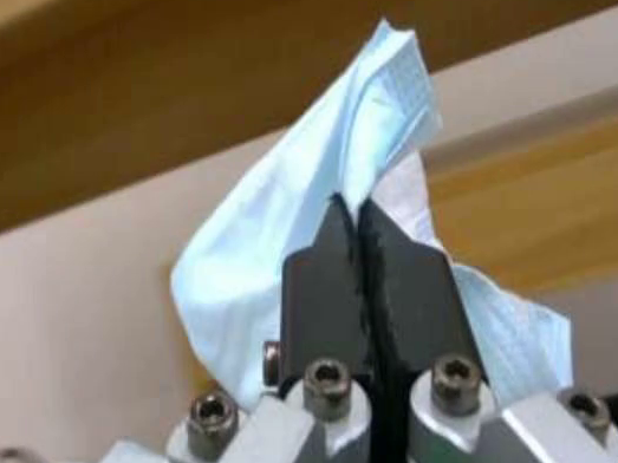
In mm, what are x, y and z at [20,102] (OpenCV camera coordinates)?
(-396, -134, 777)

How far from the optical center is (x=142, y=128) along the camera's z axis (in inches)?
30.11

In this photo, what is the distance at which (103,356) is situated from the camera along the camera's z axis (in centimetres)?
118.7

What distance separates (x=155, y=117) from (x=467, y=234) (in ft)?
1.50

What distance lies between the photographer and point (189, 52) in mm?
735

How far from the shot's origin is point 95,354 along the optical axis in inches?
46.66

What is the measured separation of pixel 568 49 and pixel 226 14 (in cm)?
63.3

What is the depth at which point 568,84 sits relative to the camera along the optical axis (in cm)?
100.9

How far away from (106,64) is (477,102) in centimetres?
63.3

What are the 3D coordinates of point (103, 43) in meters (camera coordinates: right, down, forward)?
(-0.270, -0.186, 0.744)

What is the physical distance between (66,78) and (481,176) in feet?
1.86

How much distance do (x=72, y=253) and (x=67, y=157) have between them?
1.440 feet

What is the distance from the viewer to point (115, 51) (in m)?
0.75

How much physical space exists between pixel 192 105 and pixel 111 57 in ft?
0.38

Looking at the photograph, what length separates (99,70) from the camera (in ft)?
2.48

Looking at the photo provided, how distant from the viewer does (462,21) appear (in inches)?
27.11

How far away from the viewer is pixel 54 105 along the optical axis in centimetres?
77.3

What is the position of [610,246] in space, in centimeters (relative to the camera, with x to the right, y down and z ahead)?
(23.6, 0.8, 44.8)
